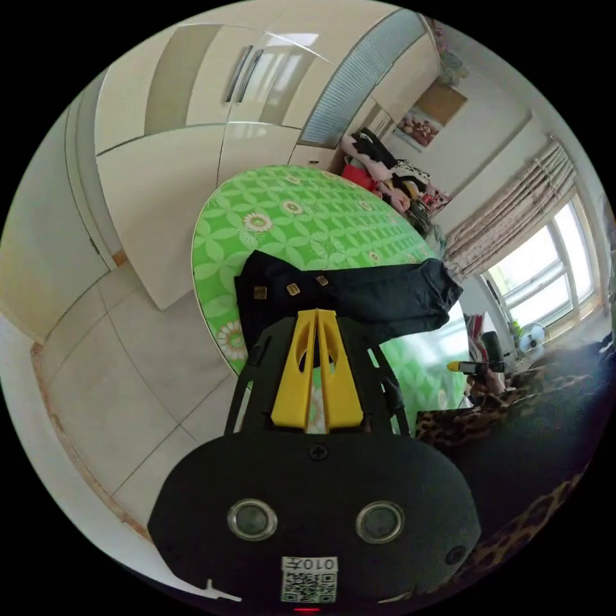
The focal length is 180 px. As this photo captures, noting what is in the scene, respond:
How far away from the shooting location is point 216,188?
555 millimetres

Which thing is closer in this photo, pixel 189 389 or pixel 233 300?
pixel 233 300

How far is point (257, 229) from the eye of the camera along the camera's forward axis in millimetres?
345

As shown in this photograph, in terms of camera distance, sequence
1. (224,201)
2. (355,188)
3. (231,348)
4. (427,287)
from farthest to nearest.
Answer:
(355,188) → (427,287) → (224,201) → (231,348)

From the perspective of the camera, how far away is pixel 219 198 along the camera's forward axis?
13.37 inches

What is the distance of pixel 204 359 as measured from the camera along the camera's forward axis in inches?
32.90

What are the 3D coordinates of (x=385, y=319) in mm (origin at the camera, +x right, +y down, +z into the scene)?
(168, 11, 376)

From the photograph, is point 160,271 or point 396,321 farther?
point 160,271

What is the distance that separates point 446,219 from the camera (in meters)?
1.513

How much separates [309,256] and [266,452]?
0.366 meters

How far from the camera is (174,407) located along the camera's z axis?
0.658 metres

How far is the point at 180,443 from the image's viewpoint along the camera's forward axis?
587 mm

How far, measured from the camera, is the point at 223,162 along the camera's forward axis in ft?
1.568

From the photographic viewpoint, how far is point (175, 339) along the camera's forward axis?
0.799 meters

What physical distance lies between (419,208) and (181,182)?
2029 mm

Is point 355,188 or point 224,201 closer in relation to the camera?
point 224,201

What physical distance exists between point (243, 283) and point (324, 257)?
0.194 meters

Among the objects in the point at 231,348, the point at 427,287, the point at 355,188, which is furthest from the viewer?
the point at 355,188

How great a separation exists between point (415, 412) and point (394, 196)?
1.712 metres

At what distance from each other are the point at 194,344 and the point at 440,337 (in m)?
1.084

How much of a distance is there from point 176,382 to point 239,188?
0.887 metres

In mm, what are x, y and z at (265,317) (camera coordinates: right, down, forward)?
(-67, 5, 268)

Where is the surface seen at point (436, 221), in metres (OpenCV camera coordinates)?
(1.461, -1.070, 1.605)
